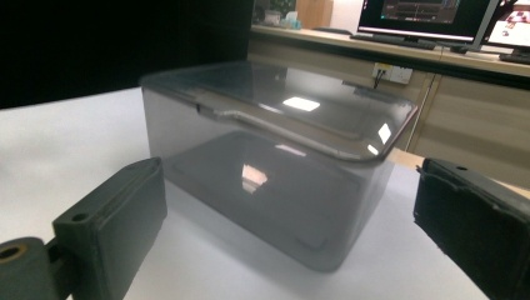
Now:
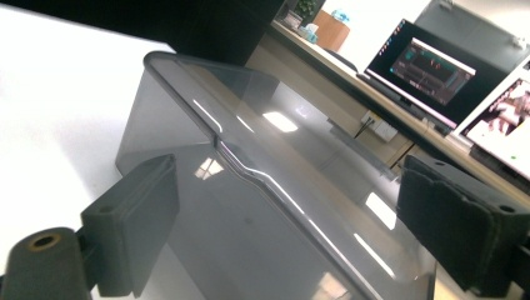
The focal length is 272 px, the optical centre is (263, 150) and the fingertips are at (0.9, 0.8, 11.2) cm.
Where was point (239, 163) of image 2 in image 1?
[215, 113]
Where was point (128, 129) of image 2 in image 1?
[150, 141]
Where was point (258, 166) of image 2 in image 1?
[230, 108]
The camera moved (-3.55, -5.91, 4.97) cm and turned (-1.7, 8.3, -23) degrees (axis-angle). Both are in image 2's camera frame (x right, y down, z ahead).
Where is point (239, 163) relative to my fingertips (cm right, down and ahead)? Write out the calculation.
In image 1: (215, 113)
Lens distortion: small
With the camera's turn undone = (215, 113) rotated by (1.7, -8.3, 23) degrees = (195, 79)
Disparity in y = 79 - 163 = -84 px
Pixels from centre = 79 - 150 = -71 px
Depth = (focal length × move down - pixels from centre × move ahead) / disparity = (272 × (-5.91) - (-71) × 4.97) / (-84) = (-1607.52 - (-352.87)) / (-84) = -1254.65 / (-84) = 14.9 cm
Right of the camera = (x - centre x) × depth / focal length = (239 - 263) × 14.9 / 272 = -1.3 cm
Down from the camera = (y - centre y) × depth / focal length = (163 - 150) × 14.9 / 272 = 0.7 cm
Offset = (right, down, depth) - fingertips = (-1.3, 0.7, 14.9) - (0.9, 0.8, 11.2) = (-2.2, -0.1, 3.7) cm
Would closing now pinch that exact spot? no
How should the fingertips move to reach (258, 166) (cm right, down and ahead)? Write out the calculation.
In image 1: (230, 108)
Lens distortion: small
With the camera's turn undone = (230, 108) rotated by (1.7, -8.3, 23) degrees = (211, 81)
Disparity in y = 81 - 166 = -85 px
Pixels from centre = 81 - 150 = -69 px
Depth = (focal length × move down - pixels from centre × move ahead) / disparity = (272 × (-5.91) - (-69) × 4.97) / (-85) = (-1607.52 - (-342.93)) / (-85) = -1264.59 / (-85) = 14.9 cm
Right of the camera = (x - centre x) × depth / focal length = (258 - 263) × 14.9 / 272 = -0.3 cm
Down from the camera = (y - centre y) × depth / focal length = (166 - 150) × 14.9 / 272 = 0.9 cm
Offset = (right, down, depth) - fingertips = (-0.3, 0.9, 14.9) - (0.9, 0.8, 11.2) = (-1.2, 0.1, 3.7) cm
Would closing now pinch that exact spot? no
